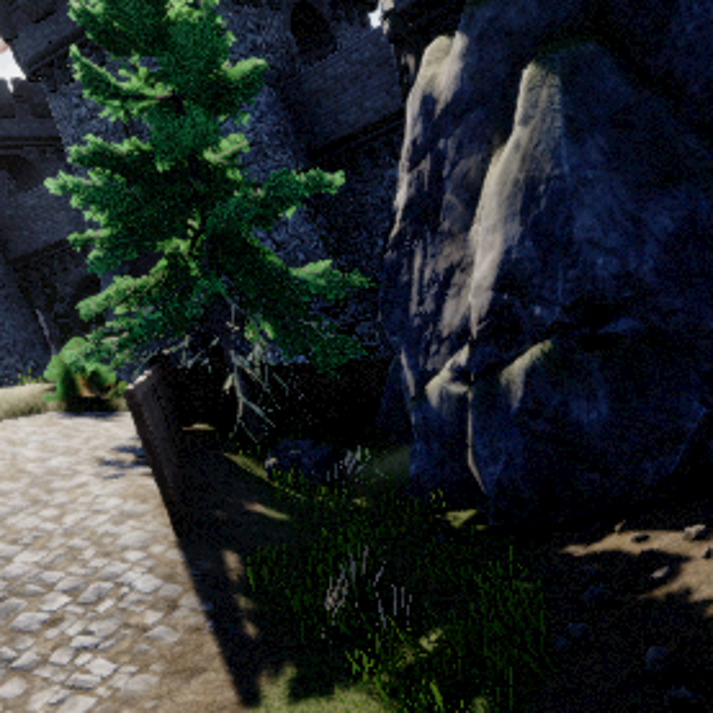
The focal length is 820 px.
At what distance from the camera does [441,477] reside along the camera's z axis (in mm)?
12740

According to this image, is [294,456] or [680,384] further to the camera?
[294,456]

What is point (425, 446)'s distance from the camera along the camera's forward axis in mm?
13167

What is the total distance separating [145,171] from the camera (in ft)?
52.1

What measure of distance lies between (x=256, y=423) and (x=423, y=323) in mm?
4468

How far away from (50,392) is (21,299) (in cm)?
2580

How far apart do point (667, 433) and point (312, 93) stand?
2423 cm

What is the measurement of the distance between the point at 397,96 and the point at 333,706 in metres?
23.9

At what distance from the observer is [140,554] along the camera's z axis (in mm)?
10255

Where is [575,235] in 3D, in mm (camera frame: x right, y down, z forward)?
(2852, -1494, 10594)

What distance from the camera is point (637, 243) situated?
10335 mm

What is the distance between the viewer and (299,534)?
444 inches

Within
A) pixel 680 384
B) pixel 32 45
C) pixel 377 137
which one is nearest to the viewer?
pixel 680 384

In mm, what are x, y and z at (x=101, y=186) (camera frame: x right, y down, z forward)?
(-4041, -2636, 14508)

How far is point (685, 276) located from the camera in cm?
1003

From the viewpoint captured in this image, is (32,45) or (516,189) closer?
(516,189)

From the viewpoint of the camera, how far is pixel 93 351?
1584 cm

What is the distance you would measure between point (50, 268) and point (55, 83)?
10904 millimetres

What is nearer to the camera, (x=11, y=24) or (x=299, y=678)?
(x=299, y=678)

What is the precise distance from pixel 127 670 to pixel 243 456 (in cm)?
722

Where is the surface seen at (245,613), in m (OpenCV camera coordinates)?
(-1.18, 2.86, 8.93)

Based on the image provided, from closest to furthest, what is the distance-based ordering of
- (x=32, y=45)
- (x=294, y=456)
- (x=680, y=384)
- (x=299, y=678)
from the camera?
(x=299, y=678) < (x=680, y=384) < (x=294, y=456) < (x=32, y=45)

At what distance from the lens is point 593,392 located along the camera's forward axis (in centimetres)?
1016
